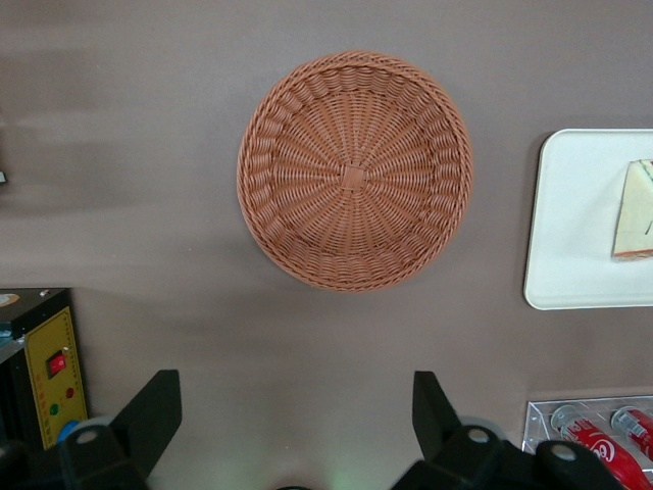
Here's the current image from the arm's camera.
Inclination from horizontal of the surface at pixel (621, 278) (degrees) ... 0
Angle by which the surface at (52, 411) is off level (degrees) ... 89
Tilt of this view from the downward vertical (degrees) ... 14
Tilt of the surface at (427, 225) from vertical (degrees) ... 39
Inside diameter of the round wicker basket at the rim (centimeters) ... 27
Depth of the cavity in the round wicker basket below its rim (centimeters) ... 5
